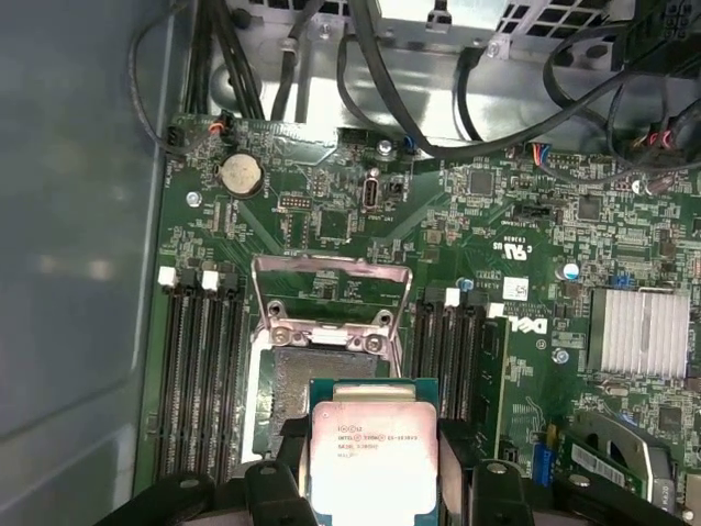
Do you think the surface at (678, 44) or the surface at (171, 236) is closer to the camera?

The surface at (678, 44)

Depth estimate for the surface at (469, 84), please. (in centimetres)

24.2 cm

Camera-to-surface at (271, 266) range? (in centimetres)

21.3 cm

